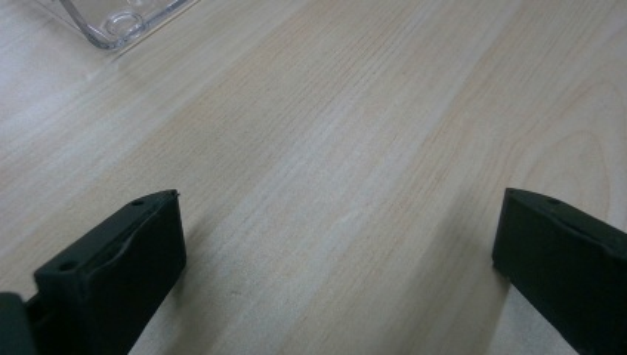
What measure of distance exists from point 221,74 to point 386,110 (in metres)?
0.074

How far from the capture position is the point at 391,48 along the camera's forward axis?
0.497ft

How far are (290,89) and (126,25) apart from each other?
9.1cm

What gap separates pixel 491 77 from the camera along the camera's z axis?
0.470 ft

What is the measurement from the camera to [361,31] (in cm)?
15.6

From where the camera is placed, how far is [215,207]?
0.111m

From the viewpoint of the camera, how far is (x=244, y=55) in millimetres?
147

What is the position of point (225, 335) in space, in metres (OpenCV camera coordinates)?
(-0.025, 0.046, 0.092)

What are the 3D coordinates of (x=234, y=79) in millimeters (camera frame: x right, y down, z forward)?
(-34, -43, 140)

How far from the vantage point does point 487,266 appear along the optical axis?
4.02 inches

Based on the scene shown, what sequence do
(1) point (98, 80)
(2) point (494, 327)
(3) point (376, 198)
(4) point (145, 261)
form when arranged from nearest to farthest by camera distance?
1. (4) point (145, 261)
2. (2) point (494, 327)
3. (3) point (376, 198)
4. (1) point (98, 80)

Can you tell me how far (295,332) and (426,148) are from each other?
3.20 inches

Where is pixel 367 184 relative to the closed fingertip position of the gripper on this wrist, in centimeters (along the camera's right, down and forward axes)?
(0.9, -0.4, 0.4)

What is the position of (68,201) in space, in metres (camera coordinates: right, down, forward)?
(-0.085, 0.009, 0.111)

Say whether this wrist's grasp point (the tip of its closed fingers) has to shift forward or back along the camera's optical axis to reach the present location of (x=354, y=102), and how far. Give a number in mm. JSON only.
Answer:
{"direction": "forward", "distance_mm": 23}

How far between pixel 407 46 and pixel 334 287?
116mm

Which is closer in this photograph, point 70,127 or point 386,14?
point 70,127

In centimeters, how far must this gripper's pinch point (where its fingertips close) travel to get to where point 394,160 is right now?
2.6

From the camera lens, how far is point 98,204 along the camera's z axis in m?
0.111

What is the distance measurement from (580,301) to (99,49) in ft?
0.634

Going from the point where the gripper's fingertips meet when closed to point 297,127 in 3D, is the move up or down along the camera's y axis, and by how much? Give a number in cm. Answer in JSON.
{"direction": "up", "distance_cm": 2.6}

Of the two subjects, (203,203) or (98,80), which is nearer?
(203,203)

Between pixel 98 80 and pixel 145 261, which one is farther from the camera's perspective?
pixel 98 80

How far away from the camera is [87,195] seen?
0.369 ft

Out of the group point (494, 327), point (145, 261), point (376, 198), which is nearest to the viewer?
point (145, 261)

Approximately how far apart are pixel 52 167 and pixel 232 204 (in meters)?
0.070

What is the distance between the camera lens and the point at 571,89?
14.0 centimetres
